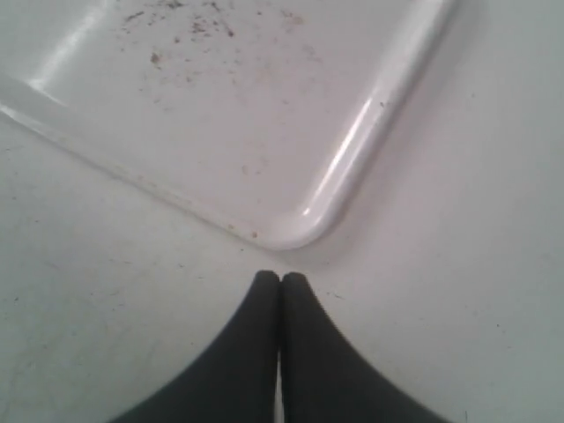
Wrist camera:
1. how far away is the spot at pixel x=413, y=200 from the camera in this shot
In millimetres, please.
~246 mm
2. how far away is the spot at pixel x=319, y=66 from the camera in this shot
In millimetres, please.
~242 mm
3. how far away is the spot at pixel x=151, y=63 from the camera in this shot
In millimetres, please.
~239 mm
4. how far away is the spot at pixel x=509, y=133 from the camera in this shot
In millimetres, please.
~247 mm
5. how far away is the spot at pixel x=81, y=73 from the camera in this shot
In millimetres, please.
~239 mm
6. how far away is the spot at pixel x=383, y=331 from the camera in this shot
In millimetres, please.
~248 mm
